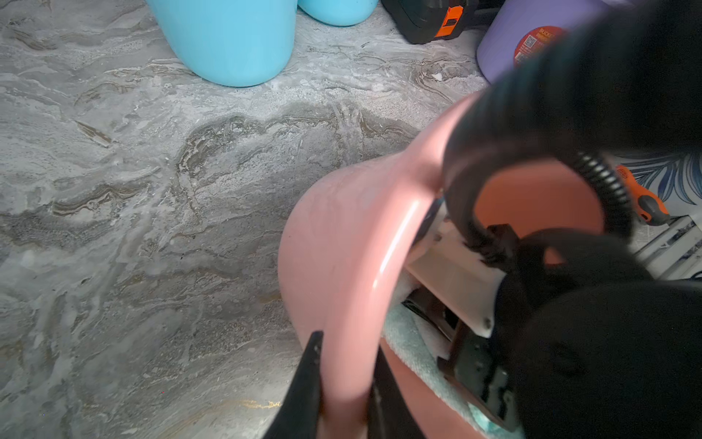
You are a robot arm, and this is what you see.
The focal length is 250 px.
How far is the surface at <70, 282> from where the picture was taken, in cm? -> 23.2 cm
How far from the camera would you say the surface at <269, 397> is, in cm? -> 22.9 cm
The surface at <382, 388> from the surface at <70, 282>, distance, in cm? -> 31.6 cm
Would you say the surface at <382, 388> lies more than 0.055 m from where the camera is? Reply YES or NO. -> YES
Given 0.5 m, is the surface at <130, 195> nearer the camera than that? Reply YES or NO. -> YES
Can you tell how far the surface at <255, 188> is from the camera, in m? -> 0.287 m
